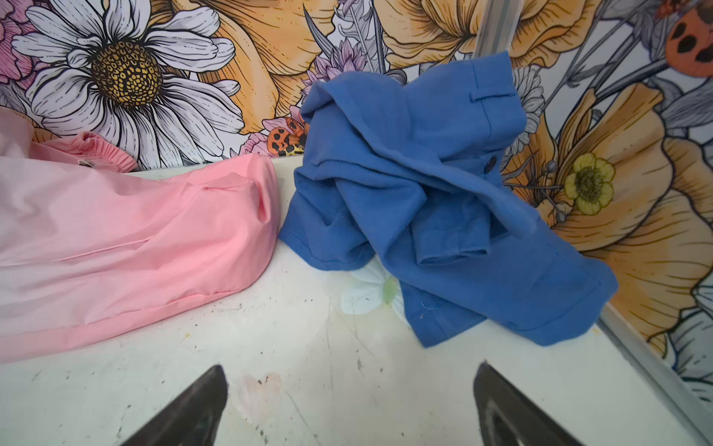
- depth check: the surface at (67,192) vs the surface at (286,155), which is farther
A. the surface at (286,155)
B. the surface at (67,192)
- A
- Straight-line distance, the surface at (345,394) to the surface at (67,192)?
A. 347 mm
B. 739 mm
C. 163 mm
- A
- Please report the distance between the lens and the surface at (369,68).
A. 1933 mm
B. 414 mm
C. 4177 mm
D. 895 mm
- B
- Quick one: depth of the surface at (168,426)?
A. 115 mm
B. 37 mm
C. 65 mm
- C
- Let me check the distance from the surface at (286,155) to the surface at (218,257).
A. 153 mm
B. 677 mm
C. 322 mm
- C
- Between the surface at (124,187) and the surface at (218,257), which is further from where the shot was taken?
A. the surface at (124,187)
B. the surface at (218,257)
- A
- How far away from the viewer does the surface at (345,394) sit?
A. 400 mm
B. 184 mm
- B
